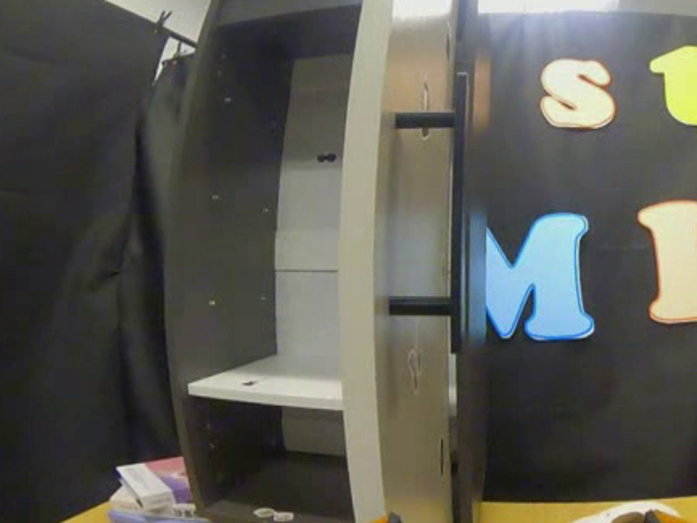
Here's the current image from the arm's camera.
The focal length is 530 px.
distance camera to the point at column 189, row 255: 64.7 cm.
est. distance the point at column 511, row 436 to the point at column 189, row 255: 77.6 cm.
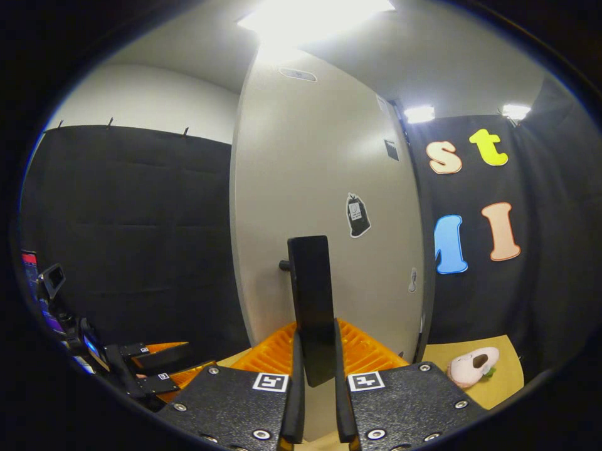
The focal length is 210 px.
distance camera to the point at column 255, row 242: 13.3 cm.
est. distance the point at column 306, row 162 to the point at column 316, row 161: 1.3 cm.
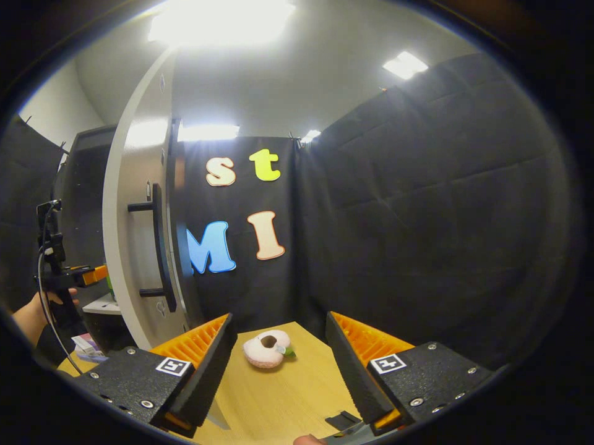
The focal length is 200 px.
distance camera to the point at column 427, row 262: 60.4 cm.
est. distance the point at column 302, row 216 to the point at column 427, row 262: 74.6 cm.
